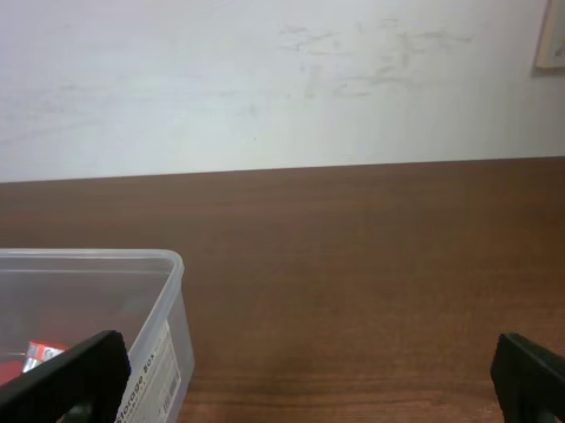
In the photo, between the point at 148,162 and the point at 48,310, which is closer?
the point at 48,310

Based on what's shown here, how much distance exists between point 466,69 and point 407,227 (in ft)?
0.911

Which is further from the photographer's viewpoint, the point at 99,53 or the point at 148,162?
the point at 148,162

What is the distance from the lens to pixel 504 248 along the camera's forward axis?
39.6cm

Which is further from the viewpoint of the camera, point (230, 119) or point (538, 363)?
point (230, 119)

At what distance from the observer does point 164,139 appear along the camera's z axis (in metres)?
0.622

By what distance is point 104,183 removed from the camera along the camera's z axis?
25.04 inches

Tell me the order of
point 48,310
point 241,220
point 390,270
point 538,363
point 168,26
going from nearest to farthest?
point 538,363 < point 48,310 < point 390,270 < point 241,220 < point 168,26

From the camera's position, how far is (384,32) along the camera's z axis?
20.89 inches

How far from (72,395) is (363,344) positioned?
0.263 m

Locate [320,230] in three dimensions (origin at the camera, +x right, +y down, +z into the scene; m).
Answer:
(0.047, 0.023, 0.458)

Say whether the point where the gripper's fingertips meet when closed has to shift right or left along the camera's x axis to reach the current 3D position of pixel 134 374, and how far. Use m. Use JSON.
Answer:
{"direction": "left", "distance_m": 0.078}

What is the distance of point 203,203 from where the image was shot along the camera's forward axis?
1.789 ft

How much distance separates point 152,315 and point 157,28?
46.9 centimetres

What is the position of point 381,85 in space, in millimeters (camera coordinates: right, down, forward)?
(150, -190, 565)

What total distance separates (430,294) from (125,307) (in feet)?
0.853

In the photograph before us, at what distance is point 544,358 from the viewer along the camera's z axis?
7.3 cm

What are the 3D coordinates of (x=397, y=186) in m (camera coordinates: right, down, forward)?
(0.167, -0.037, 0.545)

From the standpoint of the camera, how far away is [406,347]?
0.299m

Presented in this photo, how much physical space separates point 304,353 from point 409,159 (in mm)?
416

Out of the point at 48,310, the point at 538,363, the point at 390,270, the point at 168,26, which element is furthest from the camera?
the point at 168,26

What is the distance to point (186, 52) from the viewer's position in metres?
0.559

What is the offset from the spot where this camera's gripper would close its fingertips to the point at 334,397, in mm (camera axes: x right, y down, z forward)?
(32, 98, 174)

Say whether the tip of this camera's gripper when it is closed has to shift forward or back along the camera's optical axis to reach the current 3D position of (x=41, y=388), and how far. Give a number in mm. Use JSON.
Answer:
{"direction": "back", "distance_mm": 26}

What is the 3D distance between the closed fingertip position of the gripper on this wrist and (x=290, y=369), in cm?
21.5

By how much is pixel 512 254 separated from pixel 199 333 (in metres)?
0.324

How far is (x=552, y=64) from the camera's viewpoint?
0.529 metres
